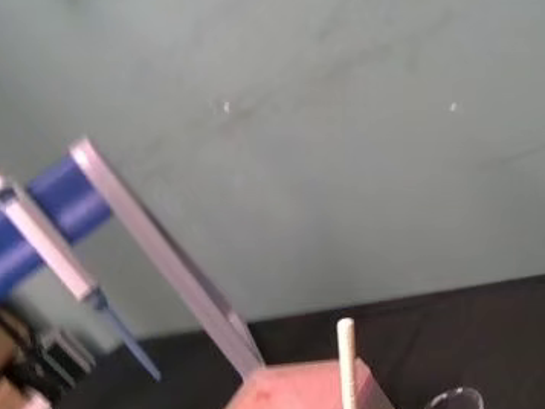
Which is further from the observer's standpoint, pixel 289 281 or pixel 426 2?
pixel 289 281

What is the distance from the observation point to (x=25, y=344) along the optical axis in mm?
1217

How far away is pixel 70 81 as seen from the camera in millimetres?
1081

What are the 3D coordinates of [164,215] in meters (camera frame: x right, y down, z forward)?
(-0.208, 0.024, 1.181)

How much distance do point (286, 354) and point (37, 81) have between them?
0.786 m

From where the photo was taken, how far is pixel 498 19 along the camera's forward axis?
62.9 centimetres

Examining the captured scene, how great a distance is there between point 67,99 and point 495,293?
34.93 inches

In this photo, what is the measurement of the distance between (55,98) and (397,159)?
26.04 inches

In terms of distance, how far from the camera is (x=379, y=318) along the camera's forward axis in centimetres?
53.8

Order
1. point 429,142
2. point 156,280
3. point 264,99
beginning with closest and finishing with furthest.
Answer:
1. point 429,142
2. point 264,99
3. point 156,280

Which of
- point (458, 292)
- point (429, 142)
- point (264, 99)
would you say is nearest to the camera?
point (458, 292)

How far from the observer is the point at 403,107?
0.754 m

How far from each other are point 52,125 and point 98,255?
366 mm

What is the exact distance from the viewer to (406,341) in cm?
48.2

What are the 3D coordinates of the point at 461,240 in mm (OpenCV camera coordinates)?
(266, 50, 827)

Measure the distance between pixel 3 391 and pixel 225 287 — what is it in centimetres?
94.5

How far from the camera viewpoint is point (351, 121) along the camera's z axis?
2.651 feet

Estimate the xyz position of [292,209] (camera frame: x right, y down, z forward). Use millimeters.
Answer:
(33, 10, 974)

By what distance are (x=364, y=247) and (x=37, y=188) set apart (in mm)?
526

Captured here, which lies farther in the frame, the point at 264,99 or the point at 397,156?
the point at 264,99

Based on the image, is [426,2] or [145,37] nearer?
[426,2]

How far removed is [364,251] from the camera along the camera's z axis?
945mm

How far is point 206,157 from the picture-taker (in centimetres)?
100.9
